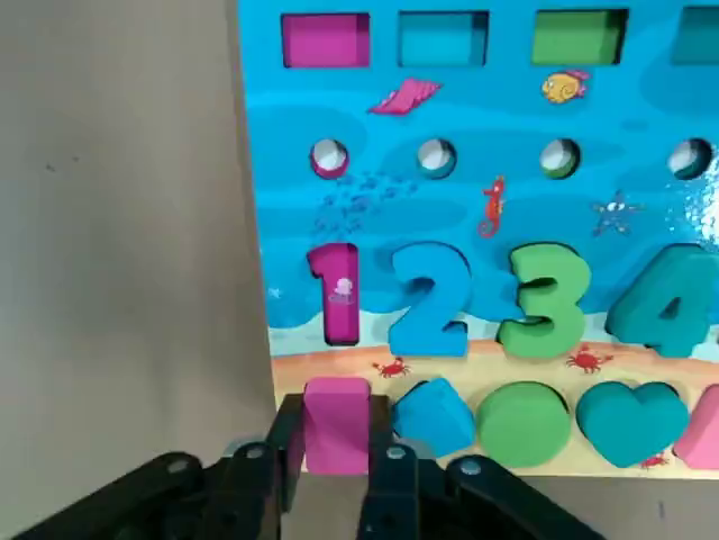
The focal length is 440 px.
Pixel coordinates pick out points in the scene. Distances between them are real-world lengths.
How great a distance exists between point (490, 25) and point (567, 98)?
0.100ft

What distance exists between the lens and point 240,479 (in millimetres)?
96

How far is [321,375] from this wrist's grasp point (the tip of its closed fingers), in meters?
0.016

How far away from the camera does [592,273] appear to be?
0.143 meters

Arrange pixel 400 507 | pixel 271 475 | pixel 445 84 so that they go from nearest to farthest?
1. pixel 400 507
2. pixel 271 475
3. pixel 445 84

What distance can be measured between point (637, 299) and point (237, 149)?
138mm

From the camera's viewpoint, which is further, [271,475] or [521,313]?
[521,313]

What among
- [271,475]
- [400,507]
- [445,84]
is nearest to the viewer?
[400,507]

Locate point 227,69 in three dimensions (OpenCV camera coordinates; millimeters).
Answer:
(-40, -62, 129)

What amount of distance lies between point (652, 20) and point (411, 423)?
0.471 feet

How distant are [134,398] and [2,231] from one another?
0.076 metres

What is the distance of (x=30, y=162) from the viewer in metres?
0.141

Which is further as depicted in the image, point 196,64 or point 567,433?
point 567,433

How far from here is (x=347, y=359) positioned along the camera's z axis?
0.516 ft

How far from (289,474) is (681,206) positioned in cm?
14.3

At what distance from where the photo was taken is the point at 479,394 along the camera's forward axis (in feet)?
0.527

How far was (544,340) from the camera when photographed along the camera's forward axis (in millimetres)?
148

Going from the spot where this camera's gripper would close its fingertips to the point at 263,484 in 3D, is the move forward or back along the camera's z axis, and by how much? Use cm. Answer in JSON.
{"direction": "back", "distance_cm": 5.9}

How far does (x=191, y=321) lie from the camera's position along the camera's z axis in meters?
0.159

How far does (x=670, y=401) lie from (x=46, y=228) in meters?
0.227

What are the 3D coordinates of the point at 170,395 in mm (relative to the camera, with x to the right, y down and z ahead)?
(-75, 47, 171)

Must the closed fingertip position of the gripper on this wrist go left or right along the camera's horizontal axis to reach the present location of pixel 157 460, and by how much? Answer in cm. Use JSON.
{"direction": "left", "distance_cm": 4.0}

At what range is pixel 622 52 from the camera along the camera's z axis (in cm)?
12.1

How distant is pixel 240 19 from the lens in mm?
121

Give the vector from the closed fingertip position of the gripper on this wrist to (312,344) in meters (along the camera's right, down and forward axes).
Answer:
(-0.009, -0.026, 0.000)

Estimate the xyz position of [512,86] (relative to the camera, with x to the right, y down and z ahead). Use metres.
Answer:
(0.044, -0.055, 0.125)

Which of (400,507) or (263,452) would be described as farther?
(263,452)
